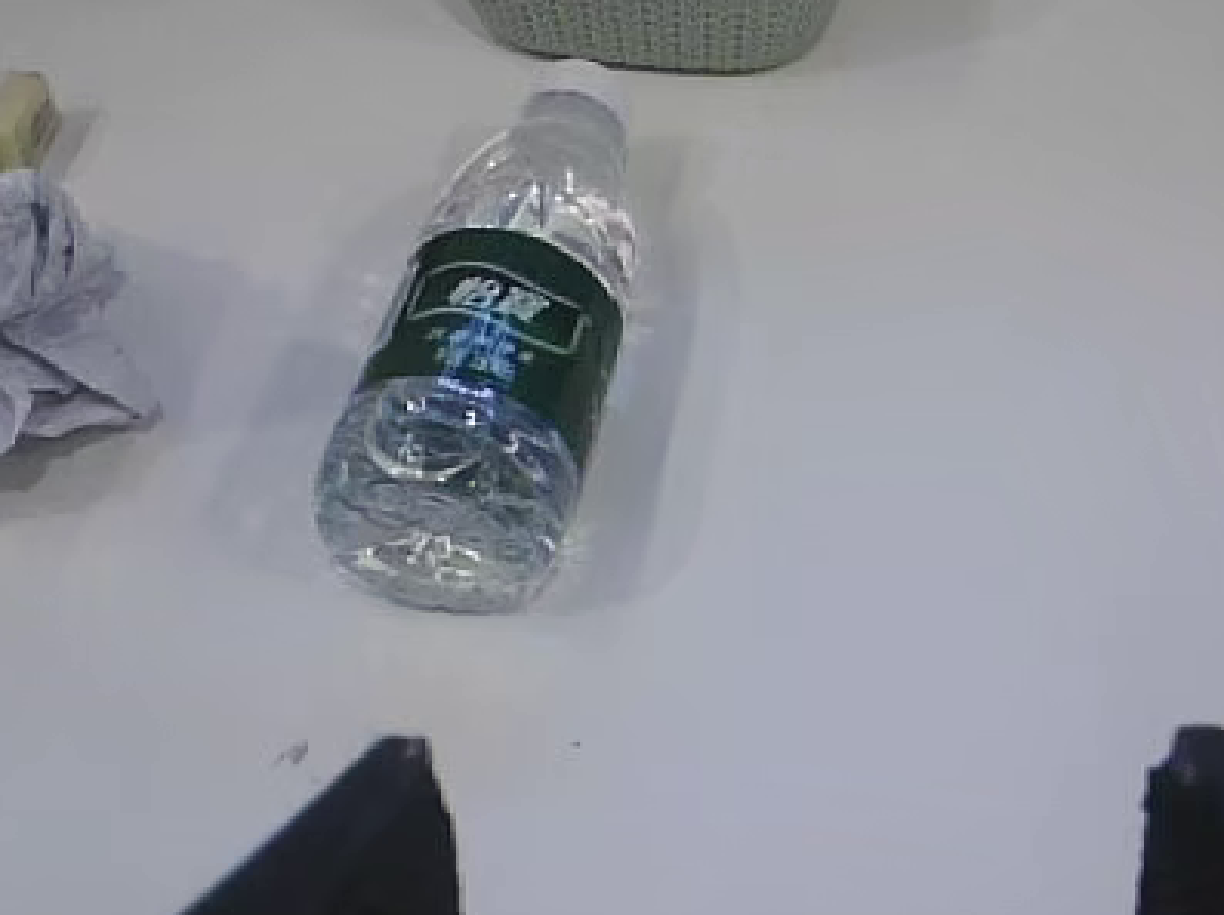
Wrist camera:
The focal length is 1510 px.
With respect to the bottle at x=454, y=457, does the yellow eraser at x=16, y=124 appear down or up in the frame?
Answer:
up
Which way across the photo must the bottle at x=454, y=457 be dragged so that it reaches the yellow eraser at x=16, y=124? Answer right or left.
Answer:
left
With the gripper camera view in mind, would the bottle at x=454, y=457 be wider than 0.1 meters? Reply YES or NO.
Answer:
NO
